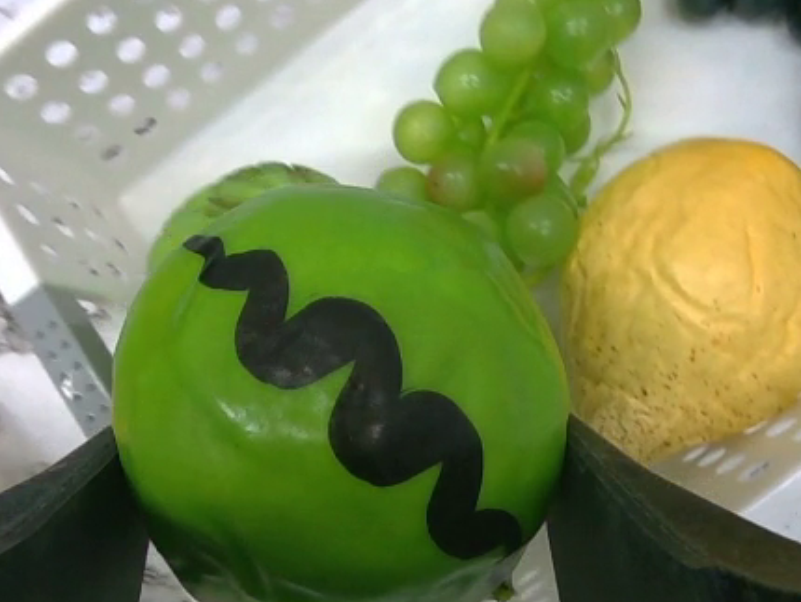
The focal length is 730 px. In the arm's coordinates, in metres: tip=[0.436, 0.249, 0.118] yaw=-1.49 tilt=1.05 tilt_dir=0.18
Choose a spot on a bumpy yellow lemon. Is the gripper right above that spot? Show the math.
Bumpy yellow lemon: pixel (708, 271)
Spot straight below the gripper: (355, 432)
Gap right in the picture ≈ 0.078 m
Gap up in the picture ≈ 0.037 m
Picture right, in the arm's axes = (cos(yaw), sin(yaw)) = (cos(-1.49), sin(-1.49)) = (0.081, -0.997)
Picture up, in the arm's axes = (-sin(yaw), cos(yaw)) = (0.997, 0.081)
Move = gap right · picture right + gap up · picture up = 0.078 · (0.081, -0.997) + 0.037 · (0.997, 0.081) = (0.043, -0.075) m
Goal = tip + move = (0.436, 0.249) + (0.043, -0.075) = (0.479, 0.174) m
Length of the move = √(0.043² + (-0.075)²) = 0.086 m
Lined up (within 0.02 m)? 0.086 ≥ 0.02, so no
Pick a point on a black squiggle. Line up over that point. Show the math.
Black squiggle: pixel (390, 435)
Spot straight below the gripper: (355, 432)
Gap right in the picture ≈ 0.016 m
Gap up in the picture ≈ -0.002 m
Picture right, in the arm's axes = (cos(yaw), sin(yaw)) = (cos(-1.49), sin(-1.49)) = (0.081, -0.997)
Picture up, in the arm's axes = (-sin(yaw), cos(yaw)) = (0.997, 0.081)
Move = gap right · picture right + gap up · picture up = 0.016 · (0.081, -0.997) + (-0.002) · (0.997, 0.081) = (-0.001, -0.016) m
Goal = tip + move = (0.436, 0.249) + (-0.001, -0.016) = (0.435, 0.233) m
Length of the move = √((-0.001)² + (-0.016)²) = 0.016 m
Lined up before the move (within 0.02 m)? 0.016 < 0.02, so yes
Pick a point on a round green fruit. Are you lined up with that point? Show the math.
Round green fruit: pixel (339, 401)
Spot straight below the gripper: (355, 432)
Gap right in the picture ≈ 0.010 m, ignoring height (the point only appears left of the landing spot because of the viewpoint)
Gap up in the picture ≈ 0.002 m
Picture right, in the arm's axes = (cos(yaw), sin(yaw)) = (cos(-1.49), sin(-1.49)) = (0.081, -0.997)
Picture up, in the arm's axes = (-sin(yaw), cos(yaw)) = (0.997, 0.081)
Move = gap right · picture right + gap up · picture up = 0.010 · (0.081, -0.997) + 0.002 · (0.997, 0.081) = (0.003, -0.010) m
Goal = tip + move = (0.436, 0.249) + (0.003, -0.010) = (0.439, 0.239) m
Length of the move = √(0.003² + (-0.010)²) = 0.010 m
Lined up (within 0.02 m)? 0.010 < 0.02, so yes
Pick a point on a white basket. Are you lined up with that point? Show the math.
White basket: pixel (261, 23)
Spot straight below the gripper: (355, 432)
Gap right in the picture ≈ -0.045 m
Gap up in the picture ≈ 0.138 m
Picture right, in the arm's axes = (cos(yaw), sin(yaw)) = (cos(-1.49), sin(-1.49)) = (0.081, -0.997)
Picture up, in the arm's axes = (-sin(yaw), cos(yaw)) = (0.997, 0.081)
Move = gap right · picture right + gap up · picture up = -0.045 · (0.081, -0.997) + 0.138 · (0.997, 0.081) = (0.134, 0.056) m
Goal = tip + move = (0.436, 0.249) + (0.134, 0.056) = (0.570, 0.305) m
Length of the move = √(0.134² + 0.056²) = 0.145 m
Lined up (within 0.02 m)? 0.145 ≥ 0.02, so no
